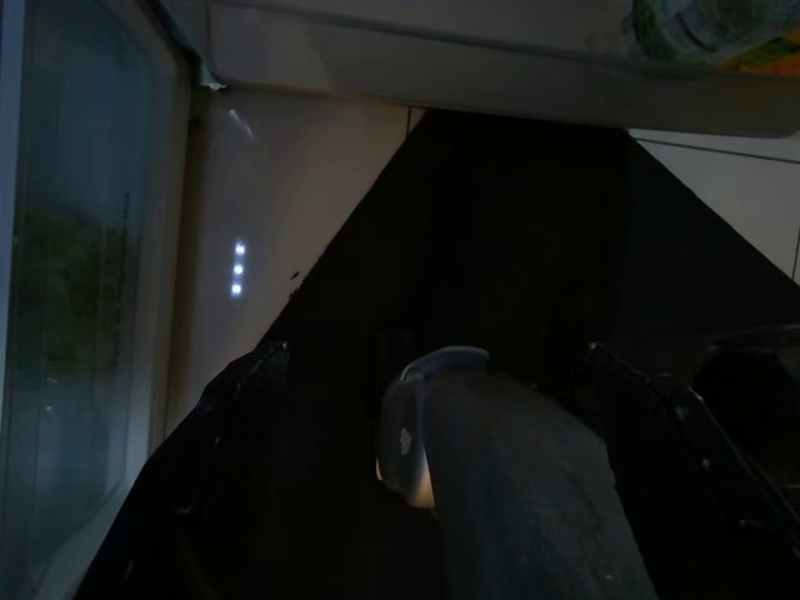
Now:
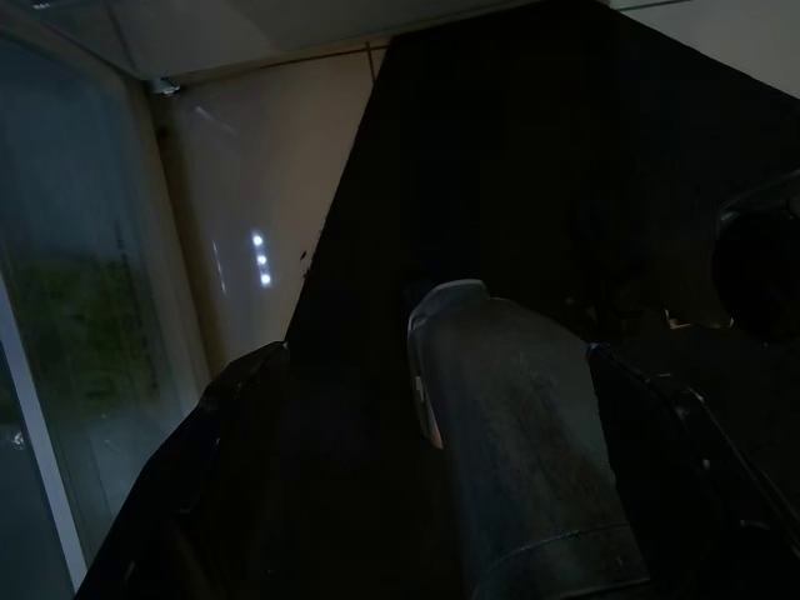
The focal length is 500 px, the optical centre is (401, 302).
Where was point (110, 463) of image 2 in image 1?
[48, 431]
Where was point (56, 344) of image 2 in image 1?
[36, 295]
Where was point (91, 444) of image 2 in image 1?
[37, 406]
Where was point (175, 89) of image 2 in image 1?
[221, 87]
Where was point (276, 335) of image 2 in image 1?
[247, 346]
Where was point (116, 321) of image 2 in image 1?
[97, 289]
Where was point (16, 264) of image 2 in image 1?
[25, 205]
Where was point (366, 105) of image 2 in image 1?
[394, 154]
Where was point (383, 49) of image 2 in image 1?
[421, 110]
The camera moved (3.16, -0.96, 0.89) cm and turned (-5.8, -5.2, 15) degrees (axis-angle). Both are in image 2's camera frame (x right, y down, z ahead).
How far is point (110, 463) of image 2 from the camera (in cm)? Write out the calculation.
Same point in image 1: (48, 431)
Lens distortion: small
Without the rotation = (48, 431) rotated by (5.8, 5.2, -15) degrees = (155, 447)
Disparity in x = 155 - 110 = 45 px
Pixels from centre = 155 - 401 = -246 px
Depth = (focal length * move right - pixels from centre * move ahead) / disparity = (500 * 3.16 - (-246) * 0.89) / 45 = (1580 - (-218.94)) / 45 = 1798.94 / 45 = 40.0 cm
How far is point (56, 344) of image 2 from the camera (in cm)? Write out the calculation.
Same point in image 1: (36, 295)
Lens distortion: small
Without the rotation = (36, 295) rotated by (5.8, 5.2, -15) degrees = (105, 330)
Disparity in x = 105 - 56 = 49 px
Pixels from centre = 105 - 401 = -296 px
Depth = (focal length * move right - pixels from centre * move ahead) / disparity = (500 * 3.16 - (-296) * 0.89) / 49 = (1580 - (-263.44)) / 49 = 1843.44 / 49 = 37.6 cm
